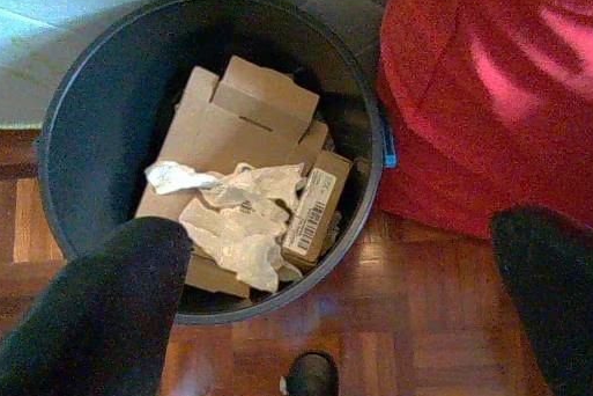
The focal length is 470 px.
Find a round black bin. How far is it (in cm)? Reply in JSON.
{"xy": [103, 81], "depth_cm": 45.5}
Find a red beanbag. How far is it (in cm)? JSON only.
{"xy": [551, 60], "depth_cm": 27.3}
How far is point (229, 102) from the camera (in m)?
0.523
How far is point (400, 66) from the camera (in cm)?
36.9
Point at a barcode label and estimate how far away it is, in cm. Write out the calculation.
Location: (313, 210)
Edge pixels: (294, 251), (325, 173)
Span in the image = sqrt((325 - 294)**2 + (251 - 173)**2) = 84 px
Actual span ~ 9.7 cm
Distance from the camera = focal length * actual span / span in the image = 470 * 9.7 / 84 = 54.3 cm
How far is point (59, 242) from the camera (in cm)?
37.8
